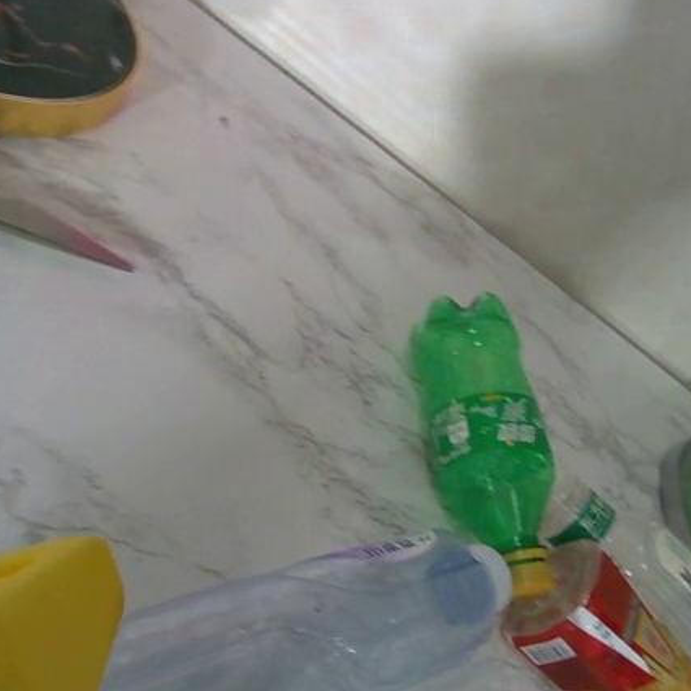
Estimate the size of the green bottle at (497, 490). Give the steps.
Actual size ≈ 15.3 cm
Edge pixels: (458, 304), (520, 595)
Size in the image = √((520 − 458)² + (595 − 304)²) = 298 px
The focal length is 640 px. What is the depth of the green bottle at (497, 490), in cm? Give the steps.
Distance from the camera = focal length × actual size ÷ size in the image = 640 × 15.3 ÷ 298 = 32.9 cm
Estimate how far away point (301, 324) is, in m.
0.33
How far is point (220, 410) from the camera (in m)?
0.27
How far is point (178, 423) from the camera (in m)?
0.26
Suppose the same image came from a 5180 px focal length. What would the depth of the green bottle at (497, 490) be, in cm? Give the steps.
Distance from the camera = focal length × actual size ÷ size in the image = 5180 × 15.3 ÷ 298 = 266.0 cm
